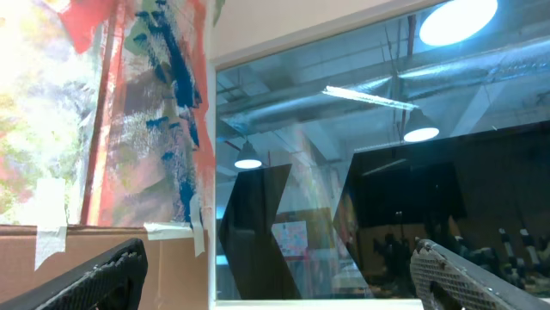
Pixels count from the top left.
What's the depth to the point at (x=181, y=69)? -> Roughly 991 millimeters
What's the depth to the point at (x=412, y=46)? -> Roughly 909 millimeters
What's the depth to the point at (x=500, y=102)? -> Roughly 775 millimeters
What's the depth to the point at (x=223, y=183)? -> Roughly 1039 millimeters
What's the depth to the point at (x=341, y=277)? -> Roughly 817 millimeters
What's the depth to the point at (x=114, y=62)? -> Roughly 725 millimeters
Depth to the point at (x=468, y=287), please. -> Roughly 68 millimeters
